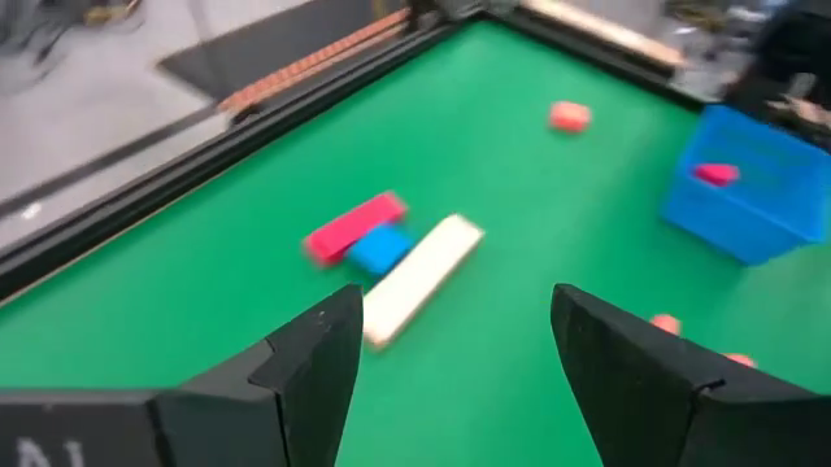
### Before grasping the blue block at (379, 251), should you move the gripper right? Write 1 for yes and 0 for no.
0

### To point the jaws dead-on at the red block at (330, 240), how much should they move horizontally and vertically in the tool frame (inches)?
left: 2.9 inches, then down: 1.9 inches

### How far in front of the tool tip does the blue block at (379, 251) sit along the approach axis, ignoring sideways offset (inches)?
6.9 inches

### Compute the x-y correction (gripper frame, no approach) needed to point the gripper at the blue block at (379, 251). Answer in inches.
left: 1.5 inches, then down: 2.1 inches

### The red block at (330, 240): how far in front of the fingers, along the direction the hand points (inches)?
7.3 inches

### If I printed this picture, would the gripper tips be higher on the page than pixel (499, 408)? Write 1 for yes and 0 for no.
1

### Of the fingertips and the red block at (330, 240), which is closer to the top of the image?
the red block at (330, 240)

